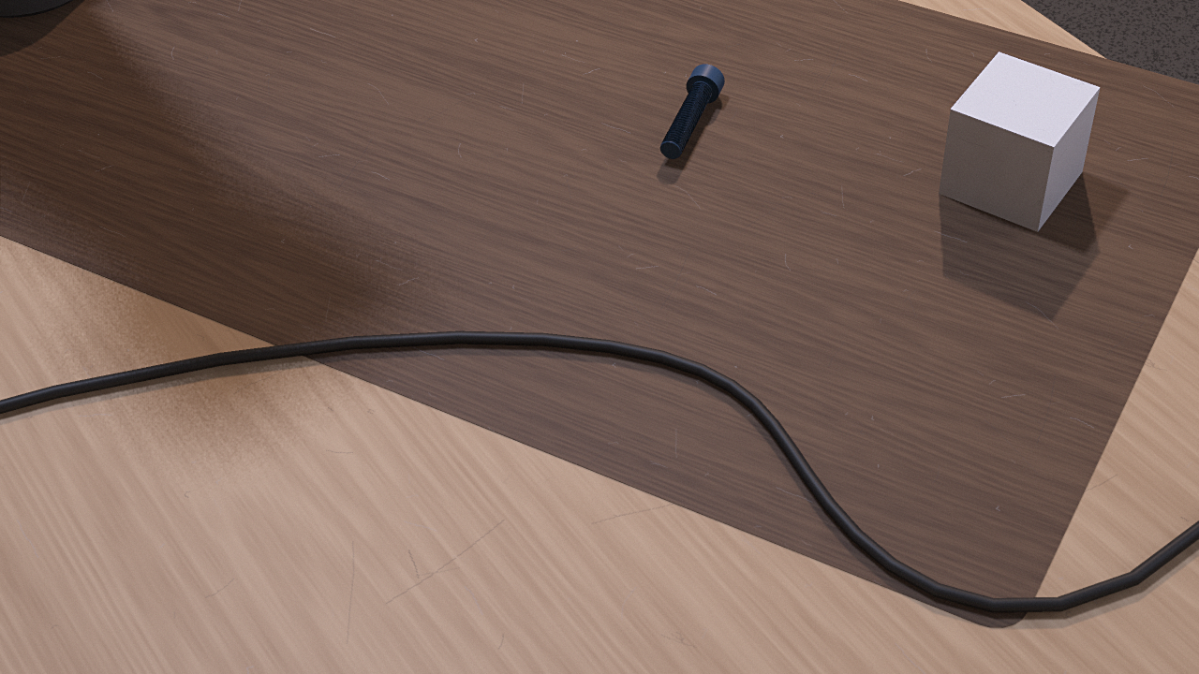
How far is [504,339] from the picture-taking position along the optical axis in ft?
2.463

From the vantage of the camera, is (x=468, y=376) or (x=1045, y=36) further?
(x=1045, y=36)

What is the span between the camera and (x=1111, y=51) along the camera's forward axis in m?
2.158

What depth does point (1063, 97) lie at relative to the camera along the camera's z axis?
78.4cm

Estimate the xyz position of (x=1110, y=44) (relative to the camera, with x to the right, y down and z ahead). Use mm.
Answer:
(582, -333, 2166)

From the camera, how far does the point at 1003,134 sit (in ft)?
2.536

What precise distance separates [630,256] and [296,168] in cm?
15.8

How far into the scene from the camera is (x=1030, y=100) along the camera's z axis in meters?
0.783

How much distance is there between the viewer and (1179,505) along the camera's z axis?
69.1 cm

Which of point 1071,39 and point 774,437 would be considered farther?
point 1071,39

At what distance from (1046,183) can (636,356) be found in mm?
185

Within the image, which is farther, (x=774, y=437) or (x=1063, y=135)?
(x=1063, y=135)

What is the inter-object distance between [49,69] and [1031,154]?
0.450 meters

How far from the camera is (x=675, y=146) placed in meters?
0.822

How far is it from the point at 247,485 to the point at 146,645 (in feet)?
0.250

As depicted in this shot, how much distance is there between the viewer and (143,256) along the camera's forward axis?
0.795 metres

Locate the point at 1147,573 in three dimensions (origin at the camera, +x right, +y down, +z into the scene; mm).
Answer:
(191, 82, 664)

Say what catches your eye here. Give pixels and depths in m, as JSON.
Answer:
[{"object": "bolt", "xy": [692, 108], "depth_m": 0.838}]
